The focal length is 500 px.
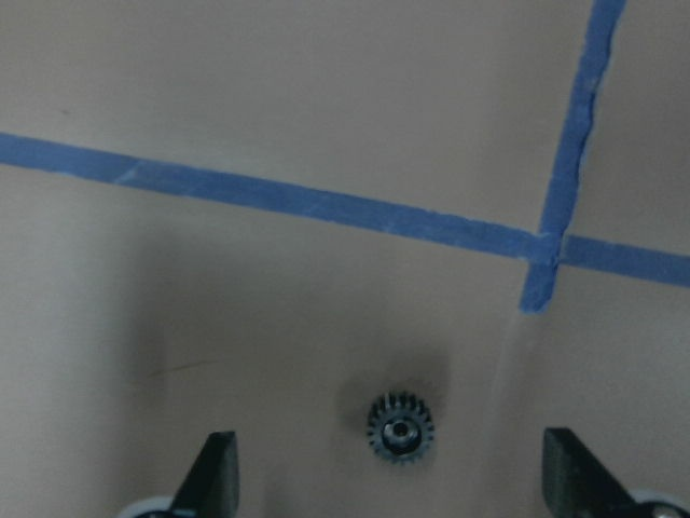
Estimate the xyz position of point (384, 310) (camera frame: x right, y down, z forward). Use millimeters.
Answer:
(12, 17, 168)

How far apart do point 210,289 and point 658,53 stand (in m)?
0.162

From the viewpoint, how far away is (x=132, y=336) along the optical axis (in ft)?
0.566

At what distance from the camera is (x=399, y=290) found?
0.167 metres

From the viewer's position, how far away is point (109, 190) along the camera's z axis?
0.547ft

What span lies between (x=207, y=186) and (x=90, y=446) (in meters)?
0.102

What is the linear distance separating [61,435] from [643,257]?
209 millimetres

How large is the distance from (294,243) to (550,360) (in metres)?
0.095

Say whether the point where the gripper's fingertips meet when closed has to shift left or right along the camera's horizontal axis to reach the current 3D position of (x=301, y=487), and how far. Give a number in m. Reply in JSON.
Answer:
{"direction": "left", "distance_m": 0.029}

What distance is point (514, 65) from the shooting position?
0.158 meters

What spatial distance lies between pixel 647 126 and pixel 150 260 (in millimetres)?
168

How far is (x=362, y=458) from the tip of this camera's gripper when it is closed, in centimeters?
2.0

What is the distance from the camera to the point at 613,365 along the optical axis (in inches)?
6.60

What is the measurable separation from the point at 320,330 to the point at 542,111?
101mm

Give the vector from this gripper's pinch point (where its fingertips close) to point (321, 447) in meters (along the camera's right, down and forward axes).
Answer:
(-0.022, 0.008, 0.014)

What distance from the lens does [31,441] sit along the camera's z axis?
0.178m

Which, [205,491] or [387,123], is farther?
[387,123]

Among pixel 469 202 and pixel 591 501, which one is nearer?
pixel 591 501

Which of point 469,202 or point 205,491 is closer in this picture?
point 205,491

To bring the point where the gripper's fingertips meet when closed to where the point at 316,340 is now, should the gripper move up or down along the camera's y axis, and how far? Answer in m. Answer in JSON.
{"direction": "up", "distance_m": 0.030}

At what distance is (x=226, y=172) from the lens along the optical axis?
0.541ft

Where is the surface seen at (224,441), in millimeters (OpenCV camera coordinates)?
(-34, 50, 138)

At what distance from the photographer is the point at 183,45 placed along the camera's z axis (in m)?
0.161

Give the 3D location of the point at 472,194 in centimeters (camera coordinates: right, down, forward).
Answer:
(4.1, -2.2, 16.3)

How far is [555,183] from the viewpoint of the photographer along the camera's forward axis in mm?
162
